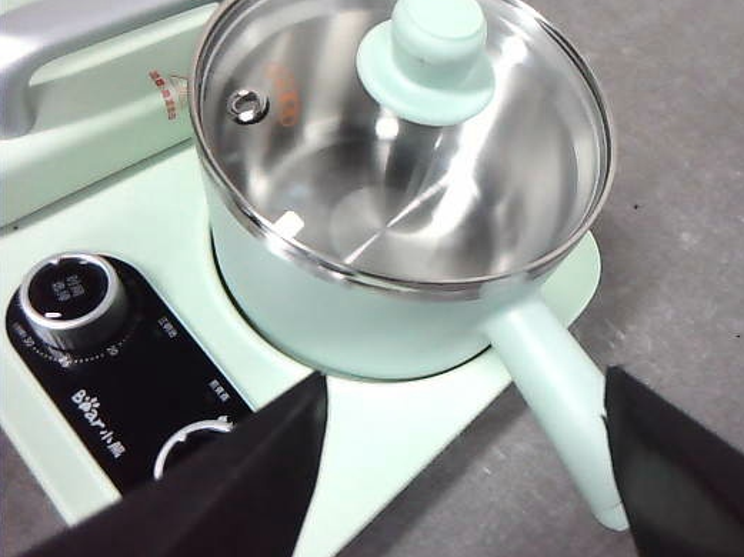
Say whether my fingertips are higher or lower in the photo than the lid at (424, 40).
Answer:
lower
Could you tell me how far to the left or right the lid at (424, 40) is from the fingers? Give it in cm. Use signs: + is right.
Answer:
-1.3
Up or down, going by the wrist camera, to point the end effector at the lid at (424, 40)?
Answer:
up
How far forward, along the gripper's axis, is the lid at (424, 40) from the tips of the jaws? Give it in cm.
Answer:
10.6
